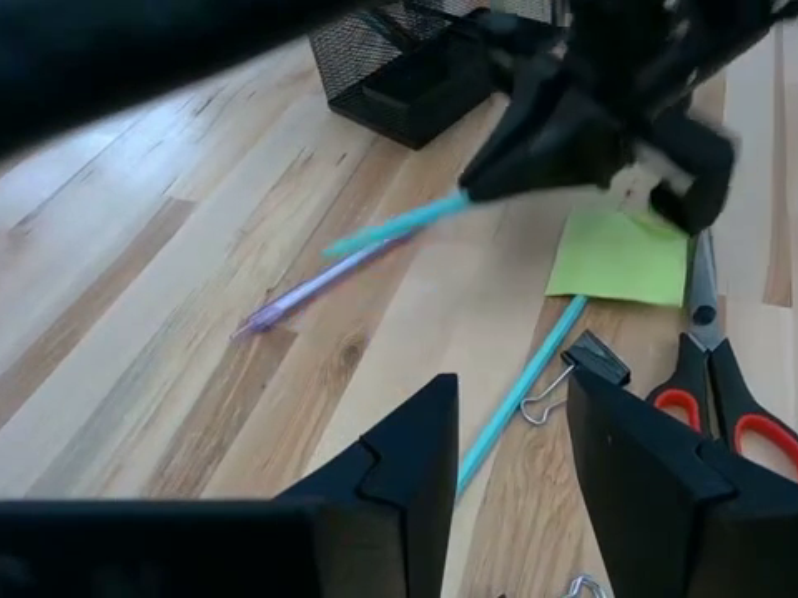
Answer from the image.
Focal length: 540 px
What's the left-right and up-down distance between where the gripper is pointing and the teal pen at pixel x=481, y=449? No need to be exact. Move 4mm to the left and 99mm down to align with the teal pen at pixel x=481, y=449.
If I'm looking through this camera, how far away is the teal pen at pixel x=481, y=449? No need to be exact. Approximately 260mm.
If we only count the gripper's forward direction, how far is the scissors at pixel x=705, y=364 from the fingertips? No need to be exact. Approximately 153mm.
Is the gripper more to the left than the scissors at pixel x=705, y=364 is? Yep.
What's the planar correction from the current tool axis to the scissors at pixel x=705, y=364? The sideways and vertical offset from the gripper's axis to the scissors at pixel x=705, y=364 is 112mm to the right and 68mm down.
